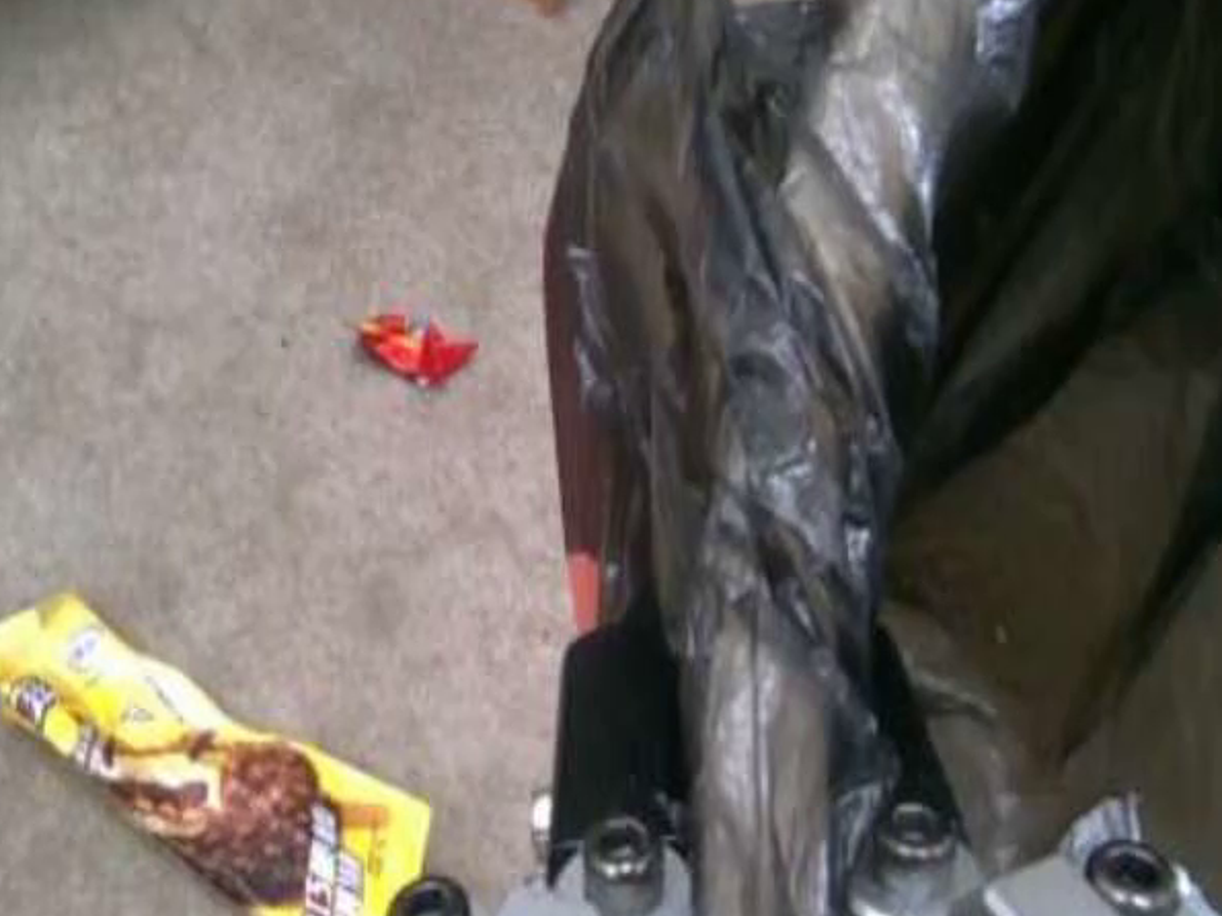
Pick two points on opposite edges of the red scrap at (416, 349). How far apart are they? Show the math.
Actual size: about 6.5 cm
Edge pixels: (360, 323), (460, 370)
Size in the image = sqrt((460 - 360)^2 + (370 - 323)^2) = 110 px
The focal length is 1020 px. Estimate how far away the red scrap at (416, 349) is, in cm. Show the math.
Distance = focal length * actual size / size in the image = 1020 * 6.5 / 110 = 60.3 cm
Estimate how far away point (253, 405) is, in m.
0.58
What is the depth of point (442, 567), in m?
0.56
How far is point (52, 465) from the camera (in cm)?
52.0
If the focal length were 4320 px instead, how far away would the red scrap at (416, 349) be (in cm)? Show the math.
Distance = focal length * actual size / size in the image = 4320 * 6.5 / 110 = 255.3 cm
